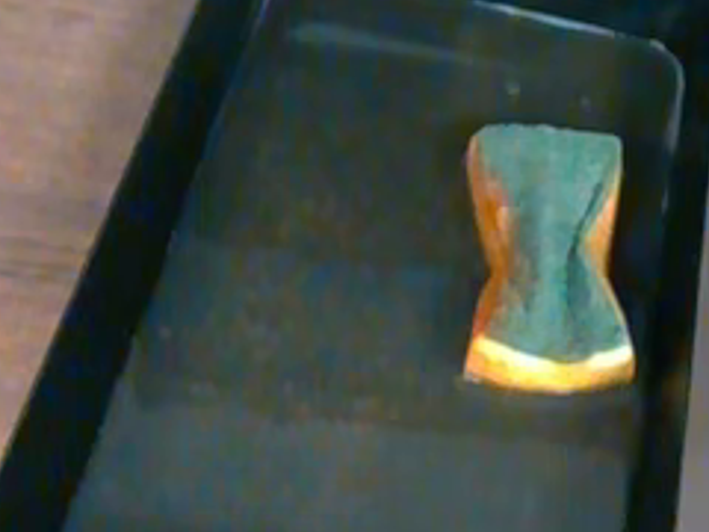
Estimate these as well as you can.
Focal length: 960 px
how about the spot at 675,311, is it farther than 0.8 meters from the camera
no
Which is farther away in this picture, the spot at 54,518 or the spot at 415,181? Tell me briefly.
The spot at 415,181, it's more distant.
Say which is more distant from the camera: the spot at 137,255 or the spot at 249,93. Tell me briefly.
The farther one is the spot at 249,93.
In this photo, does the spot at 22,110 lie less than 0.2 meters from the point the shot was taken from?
no
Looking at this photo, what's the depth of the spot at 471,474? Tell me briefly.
Estimated at 0.310 meters.
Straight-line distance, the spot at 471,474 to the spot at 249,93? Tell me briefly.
Just about 0.169 meters.
